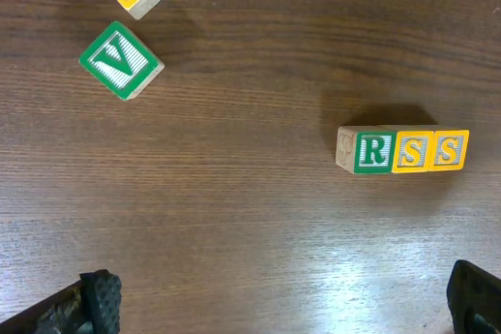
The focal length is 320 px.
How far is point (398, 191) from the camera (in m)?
0.269
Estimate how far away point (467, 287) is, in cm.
7.9
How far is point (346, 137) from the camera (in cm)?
22.8
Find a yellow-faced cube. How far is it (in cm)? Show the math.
Pixel: (451, 139)
Edges: (449, 131), (449, 169)
Apparent size = 169 - 131 = 38 px
True size ≈ 2.9 cm
Distance = focal length * true size / apparent size = 320 * 2.9 / 38 = 24.4 cm
